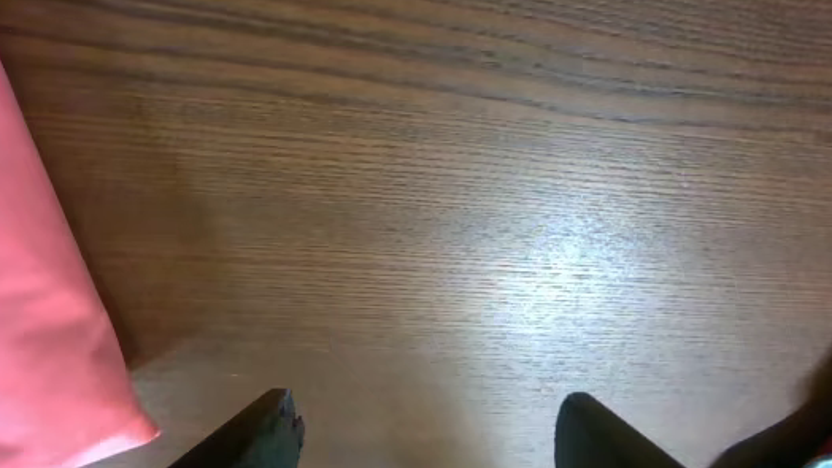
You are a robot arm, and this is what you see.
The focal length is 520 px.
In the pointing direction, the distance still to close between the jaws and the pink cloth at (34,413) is 49 mm.
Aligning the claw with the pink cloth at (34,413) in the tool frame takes 124 mm to the left and 49 mm down.
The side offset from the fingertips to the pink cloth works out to 124 mm to the left.
